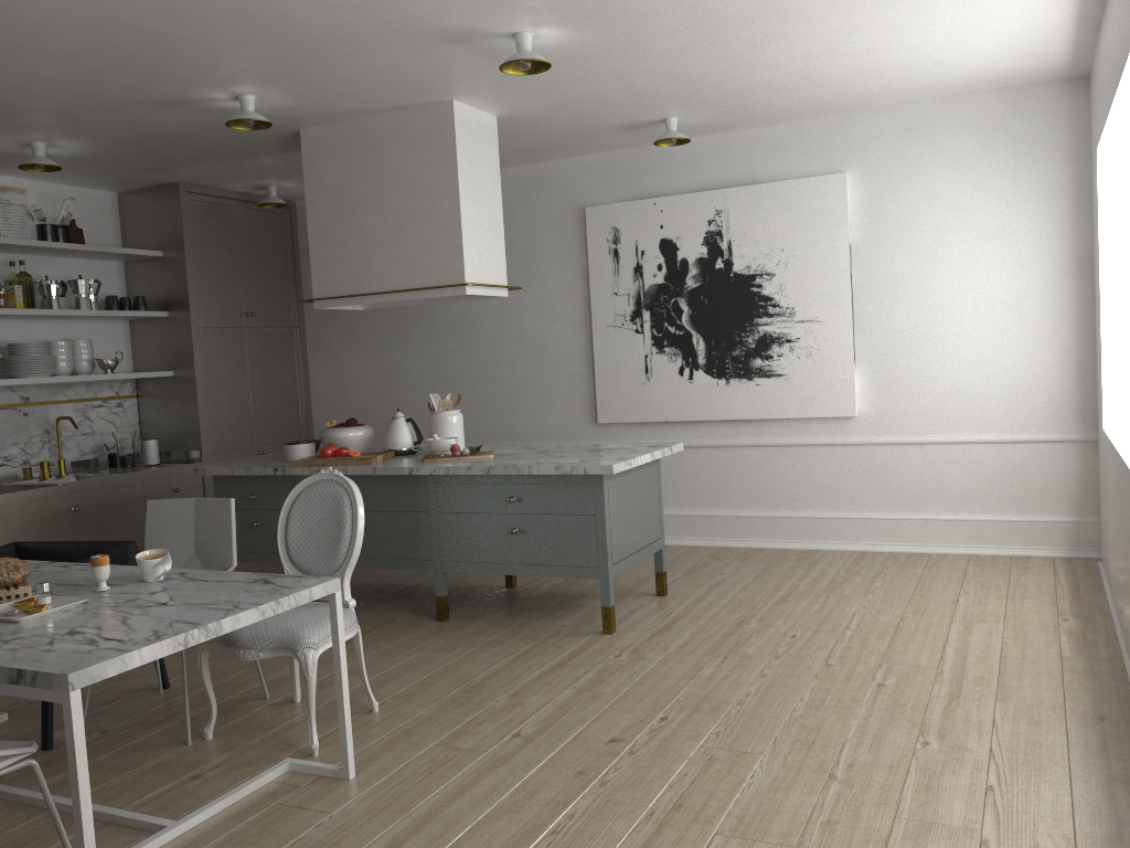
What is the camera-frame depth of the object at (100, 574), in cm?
278.4
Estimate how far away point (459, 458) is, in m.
4.61
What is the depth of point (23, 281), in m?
5.39
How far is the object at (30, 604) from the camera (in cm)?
259.1
